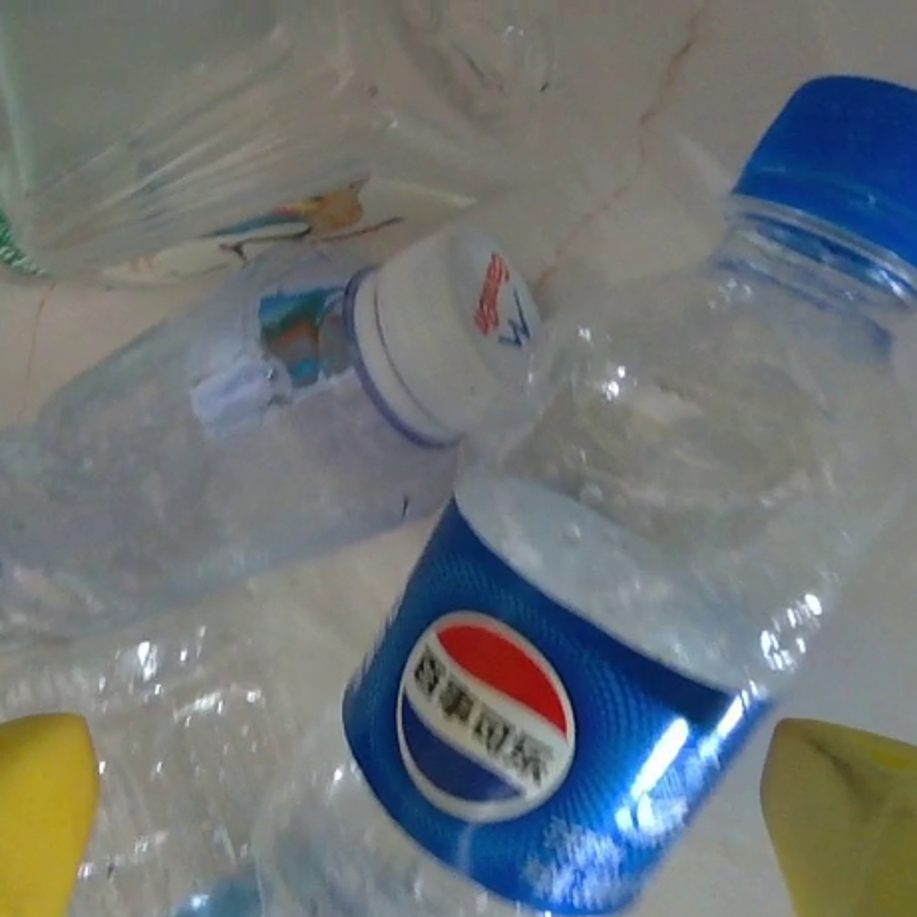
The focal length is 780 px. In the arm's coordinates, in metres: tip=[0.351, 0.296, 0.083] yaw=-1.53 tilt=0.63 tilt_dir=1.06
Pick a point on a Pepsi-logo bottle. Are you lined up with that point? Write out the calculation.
Pepsi-logo bottle: at (623, 577)
Where the gripper would land if lowered straight down: (469, 725)
Offset right in the image ~ 0.018 m
Offset up in the image ~ 0.021 m
Image right, in the arm's axes = (cos(yaw), sin(yaw)) = (cos(-1.53), sin(-1.53)) = (0.041, -0.999)
Image up, in the arm's axes = (-sin(yaw), cos(yaw)) = (0.999, 0.041)
Move = offset right * image right + offset up * image up = 0.018 * (0.041, -0.999) + 0.021 * (0.999, 0.041) = (0.022, -0.017) m
New position = tip + move = (0.351, 0.296) + (0.022, -0.017) = (0.373, 0.279) m
Length of the move = sqrt(0.022**2 + (-0.017)**2) = 0.028 m
Lined up (within 0.02 m)? 0.028 >= 0.02, so no
